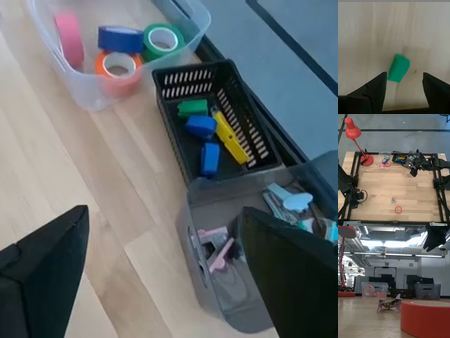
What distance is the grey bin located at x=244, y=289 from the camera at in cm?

I'd estimate 32.7cm.

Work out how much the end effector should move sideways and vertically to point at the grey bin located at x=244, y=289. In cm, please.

The offset is 10.2cm to the right and 18.2cm down.

